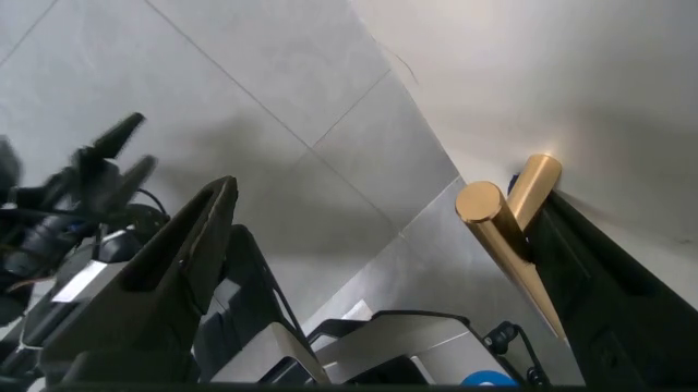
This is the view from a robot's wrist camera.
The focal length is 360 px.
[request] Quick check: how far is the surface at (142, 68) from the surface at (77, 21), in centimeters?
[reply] 8.1
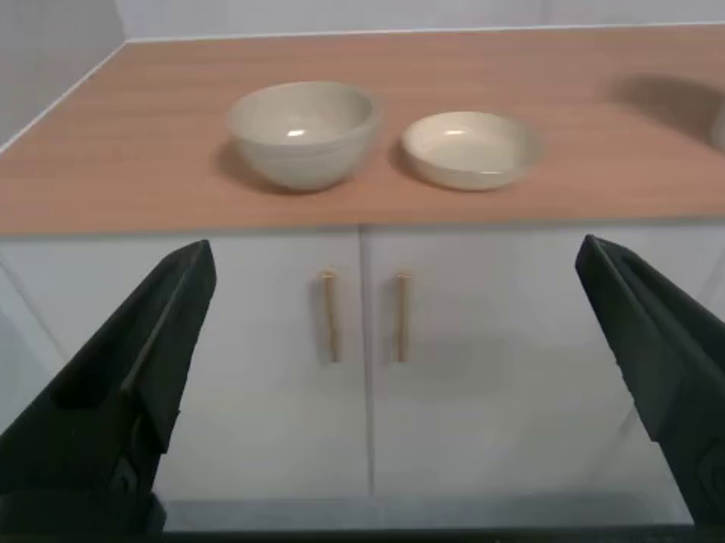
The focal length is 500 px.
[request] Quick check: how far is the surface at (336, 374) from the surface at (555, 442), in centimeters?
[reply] 39.4
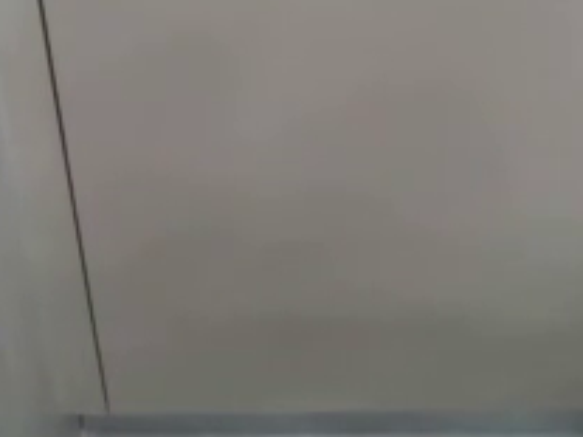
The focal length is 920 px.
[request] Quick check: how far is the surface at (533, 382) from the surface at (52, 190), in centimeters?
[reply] 41.1
